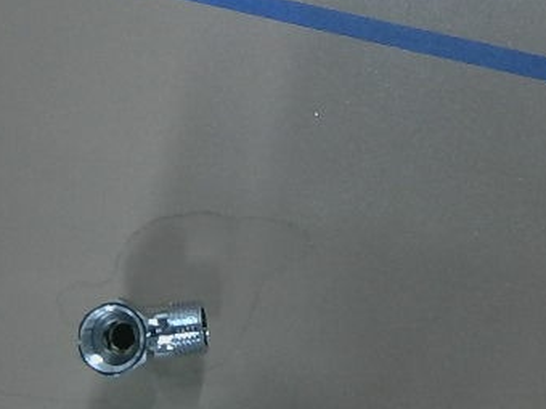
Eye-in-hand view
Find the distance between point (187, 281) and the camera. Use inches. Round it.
12 in
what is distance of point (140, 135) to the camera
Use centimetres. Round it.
32 cm
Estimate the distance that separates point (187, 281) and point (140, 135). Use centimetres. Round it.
7 cm
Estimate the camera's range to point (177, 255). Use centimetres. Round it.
31 cm
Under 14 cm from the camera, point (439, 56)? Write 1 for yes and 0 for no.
0
